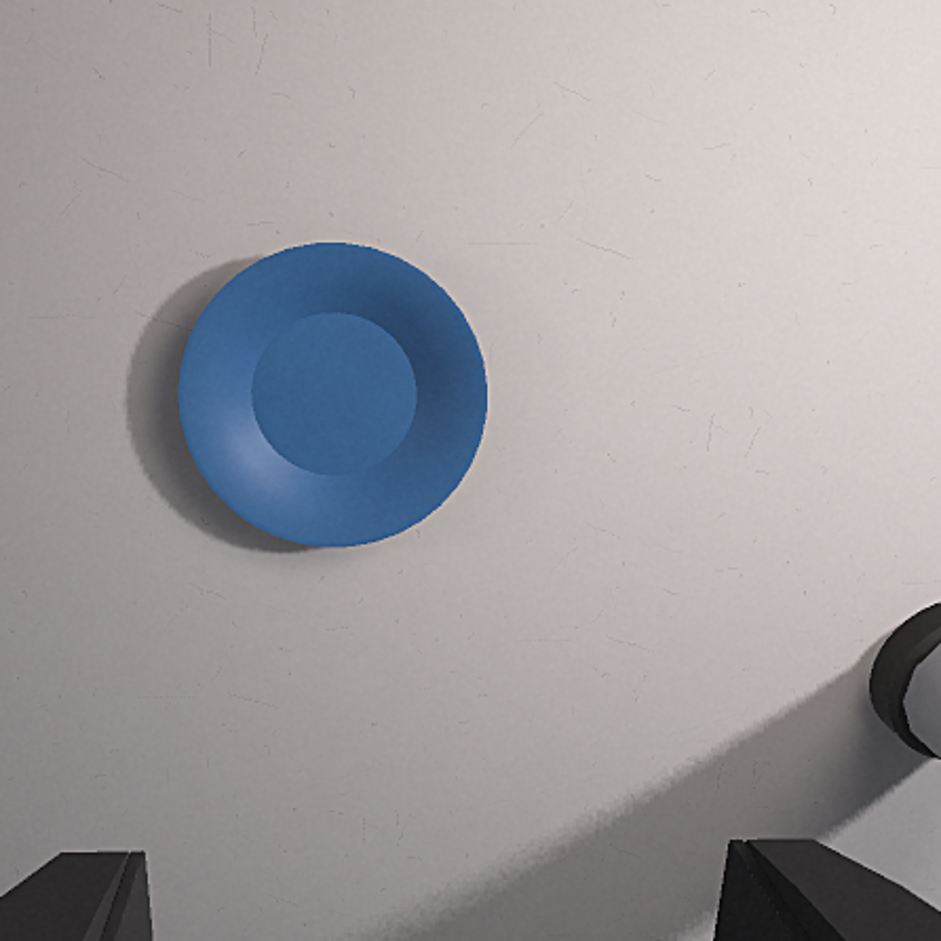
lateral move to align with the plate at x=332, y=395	left: 15 mm
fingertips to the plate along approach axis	311 mm
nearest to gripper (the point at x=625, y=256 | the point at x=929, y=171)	the point at x=625, y=256
